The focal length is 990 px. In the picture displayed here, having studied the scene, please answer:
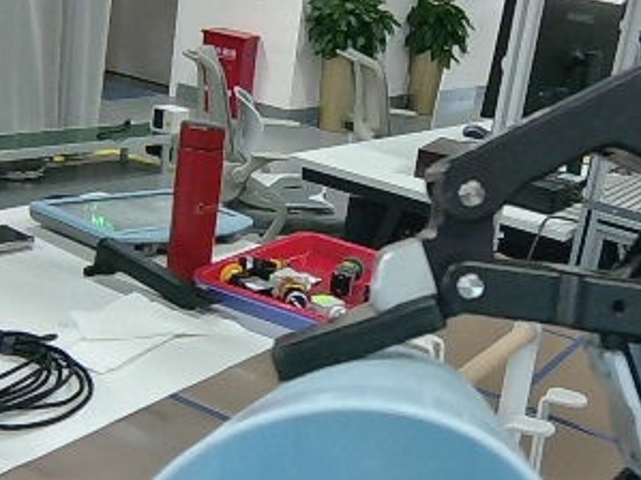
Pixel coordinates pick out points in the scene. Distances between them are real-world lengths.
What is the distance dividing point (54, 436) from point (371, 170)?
4.654 ft

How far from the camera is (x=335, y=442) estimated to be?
0.219 m

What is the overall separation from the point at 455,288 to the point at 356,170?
6.751ft

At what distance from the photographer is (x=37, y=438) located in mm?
952

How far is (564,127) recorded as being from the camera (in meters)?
0.222

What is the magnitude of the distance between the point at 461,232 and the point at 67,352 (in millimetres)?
971

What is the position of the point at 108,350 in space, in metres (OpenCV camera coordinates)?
(-0.243, 0.127, 1.156)

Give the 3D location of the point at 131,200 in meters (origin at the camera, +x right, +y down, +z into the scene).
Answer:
(-0.308, -0.065, 1.651)

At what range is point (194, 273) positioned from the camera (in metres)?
1.376

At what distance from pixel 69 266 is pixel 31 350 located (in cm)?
31.0

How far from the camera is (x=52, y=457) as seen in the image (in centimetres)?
78.0

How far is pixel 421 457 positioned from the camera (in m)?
0.215

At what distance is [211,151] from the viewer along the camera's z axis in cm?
136.2

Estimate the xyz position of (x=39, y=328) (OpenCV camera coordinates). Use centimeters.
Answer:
(-32.9, 10.5, 119.0)

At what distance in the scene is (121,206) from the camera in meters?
1.602

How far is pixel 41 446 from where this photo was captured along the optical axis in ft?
3.085
